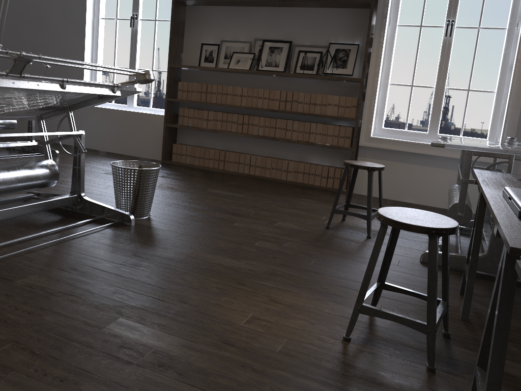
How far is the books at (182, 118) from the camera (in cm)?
585.3
